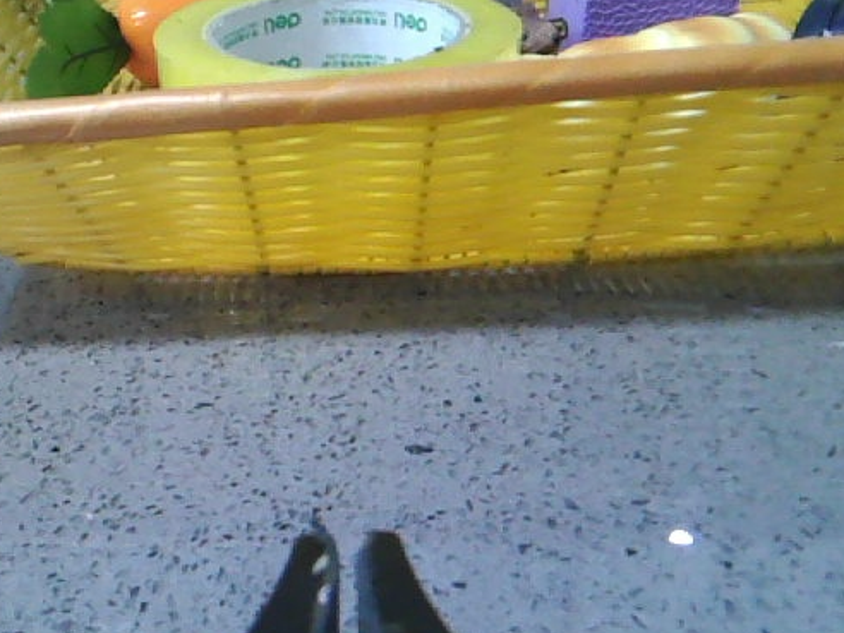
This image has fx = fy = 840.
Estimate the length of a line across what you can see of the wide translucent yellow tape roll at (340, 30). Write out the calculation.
Physical span ≈ 11.1 cm
Edges: (153, 42), (510, 10)
Apparent span = sqrt((510 - 153)^2 + (42 - 10)^2) = 358 px
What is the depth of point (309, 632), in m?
0.087
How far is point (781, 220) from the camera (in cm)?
22.5
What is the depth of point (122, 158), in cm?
19.8
